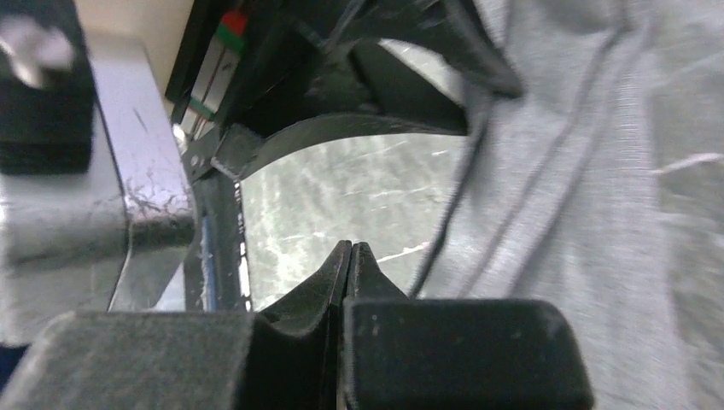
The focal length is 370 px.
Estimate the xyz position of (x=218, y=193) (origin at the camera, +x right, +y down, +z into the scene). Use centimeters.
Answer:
(-15.4, -1.0, 37.8)

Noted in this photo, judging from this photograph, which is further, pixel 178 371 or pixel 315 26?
pixel 315 26

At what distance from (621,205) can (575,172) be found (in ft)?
0.070

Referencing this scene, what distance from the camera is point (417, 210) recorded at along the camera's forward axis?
222 mm

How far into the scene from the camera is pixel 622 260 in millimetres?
142

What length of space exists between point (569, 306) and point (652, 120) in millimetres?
84

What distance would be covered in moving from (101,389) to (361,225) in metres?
0.222

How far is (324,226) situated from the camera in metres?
0.273

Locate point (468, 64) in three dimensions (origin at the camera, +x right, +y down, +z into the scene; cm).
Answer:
(3.5, -4.9, 13.1)

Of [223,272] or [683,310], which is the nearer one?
[683,310]

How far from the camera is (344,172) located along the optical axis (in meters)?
0.266

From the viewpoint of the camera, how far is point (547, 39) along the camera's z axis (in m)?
0.167

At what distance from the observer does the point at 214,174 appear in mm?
389

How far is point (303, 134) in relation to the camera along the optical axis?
0.119m

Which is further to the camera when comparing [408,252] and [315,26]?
[408,252]

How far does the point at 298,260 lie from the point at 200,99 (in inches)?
8.02

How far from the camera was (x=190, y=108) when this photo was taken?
102 mm
